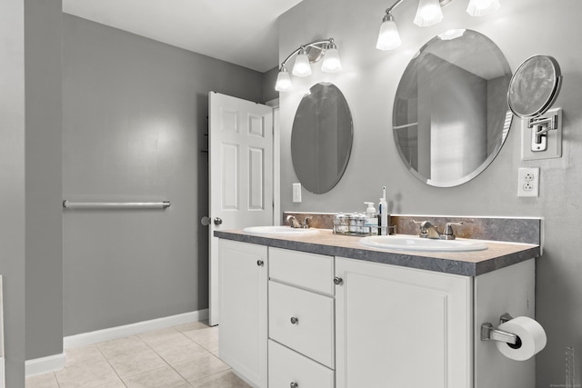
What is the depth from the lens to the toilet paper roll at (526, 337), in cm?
103.5
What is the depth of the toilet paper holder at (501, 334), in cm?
103.7
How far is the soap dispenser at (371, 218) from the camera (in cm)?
181.8
